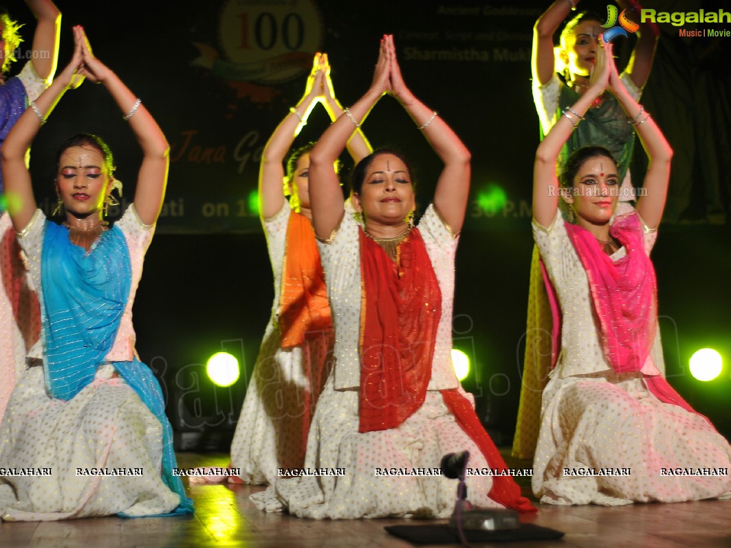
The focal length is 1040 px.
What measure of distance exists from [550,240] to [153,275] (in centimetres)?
285

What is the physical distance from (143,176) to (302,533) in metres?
1.64

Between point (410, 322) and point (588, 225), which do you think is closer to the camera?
point (410, 322)

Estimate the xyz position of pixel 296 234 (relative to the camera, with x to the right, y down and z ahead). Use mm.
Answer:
(-337, -190, 5016)

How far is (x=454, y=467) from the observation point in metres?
3.25

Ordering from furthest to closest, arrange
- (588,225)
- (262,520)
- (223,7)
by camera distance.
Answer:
(223,7) > (588,225) > (262,520)

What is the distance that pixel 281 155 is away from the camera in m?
4.77

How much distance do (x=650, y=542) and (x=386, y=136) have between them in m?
3.77

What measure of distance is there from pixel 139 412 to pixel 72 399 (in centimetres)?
27

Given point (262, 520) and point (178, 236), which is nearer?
point (262, 520)

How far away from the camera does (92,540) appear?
3.28 m

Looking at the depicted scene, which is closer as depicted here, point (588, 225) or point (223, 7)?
point (588, 225)

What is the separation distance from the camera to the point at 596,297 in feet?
14.8

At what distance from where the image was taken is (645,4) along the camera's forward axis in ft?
20.9

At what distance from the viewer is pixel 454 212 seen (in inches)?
164

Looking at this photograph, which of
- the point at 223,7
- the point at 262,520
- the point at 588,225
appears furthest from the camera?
the point at 223,7

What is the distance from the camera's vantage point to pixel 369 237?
4.14m

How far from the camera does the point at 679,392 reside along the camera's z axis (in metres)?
6.91

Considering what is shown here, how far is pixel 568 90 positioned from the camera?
5.33 metres

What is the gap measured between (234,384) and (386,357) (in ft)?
9.18

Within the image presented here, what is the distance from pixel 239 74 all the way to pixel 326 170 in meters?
2.58

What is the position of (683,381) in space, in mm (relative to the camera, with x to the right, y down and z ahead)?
(2116, 717, 6907)

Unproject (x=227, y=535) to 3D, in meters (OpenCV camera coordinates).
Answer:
(-0.45, 0.85, 3.37)
